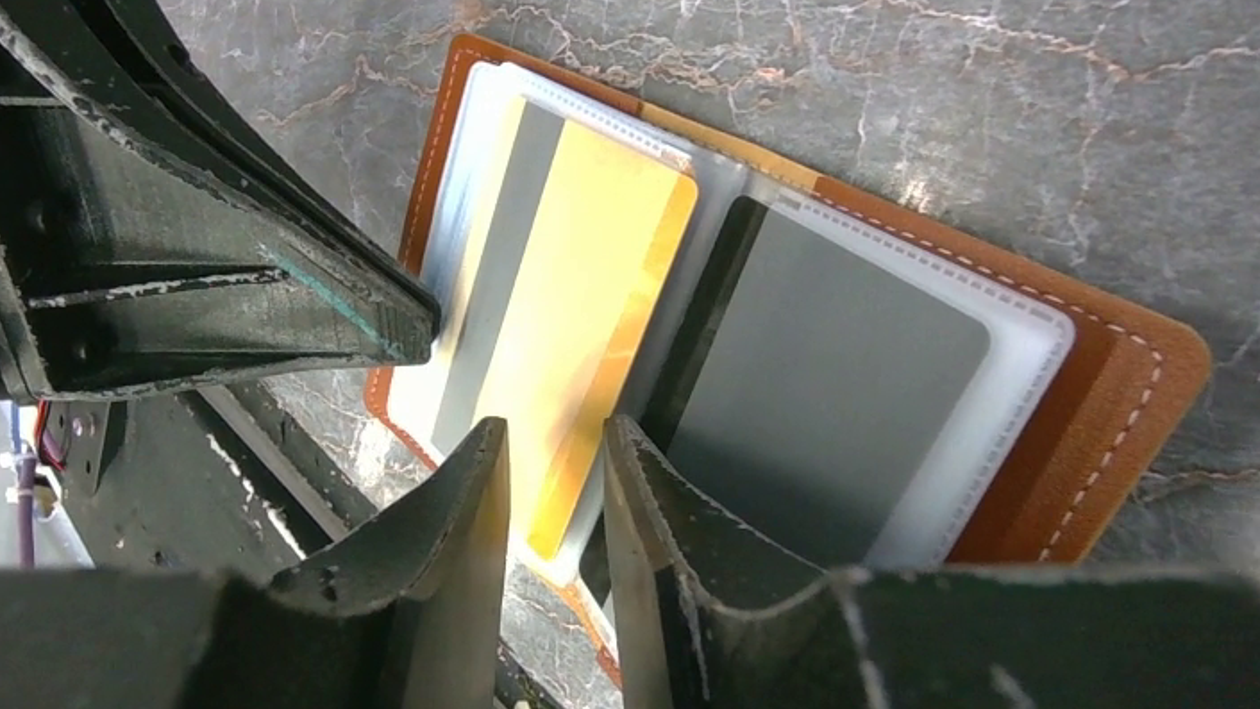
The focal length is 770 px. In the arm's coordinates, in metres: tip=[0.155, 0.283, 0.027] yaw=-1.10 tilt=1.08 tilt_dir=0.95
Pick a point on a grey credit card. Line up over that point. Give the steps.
Grey credit card: at (821, 359)
Spot straight below the gripper: (578, 430)
Error right in the picture ≈ 0.051 m
Error up in the picture ≈ 0.014 m
Picture right, in the arm's axes = (cos(yaw), sin(yaw)) = (cos(-1.10), sin(-1.10)) = (0.454, -0.891)
Picture up, in the arm's axes = (-sin(yaw), cos(yaw)) = (0.891, 0.454)
Move = error right × picture right + error up × picture up = 0.051 × (0.454, -0.891) + 0.014 × (0.891, 0.454) = (0.036, -0.039) m
New position = tip + move = (0.155, 0.283) + (0.036, -0.039) = (0.191, 0.244) m
Length of the move = √(0.036² + (-0.039)²) = 0.053 m
Lined up before the move (within 0.02 m)? 0.053 ≥ 0.02, so no
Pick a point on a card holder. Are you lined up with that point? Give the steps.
Card holder: at (1126, 384)
Spot straight below the gripper: (578, 430)
Error right in the picture ≈ 0.089 m
Error up in the picture ≈ 0.011 m
Picture right, in the arm's axes = (cos(yaw), sin(yaw)) = (cos(-1.10), sin(-1.10)) = (0.454, -0.891)
Picture up, in the arm's axes = (-sin(yaw), cos(yaw)) = (0.891, 0.454)
Move = error right × picture right + error up × picture up = 0.089 × (0.454, -0.891) + 0.011 × (0.891, 0.454) = (0.050, -0.074) m
New position = tip + move = (0.155, 0.283) + (0.050, -0.074) = (0.205, 0.209) m
Length of the move = √(0.050² + (-0.074)²) = 0.089 m
Lined up (within 0.02 m)? 0.089 ≥ 0.02, so no
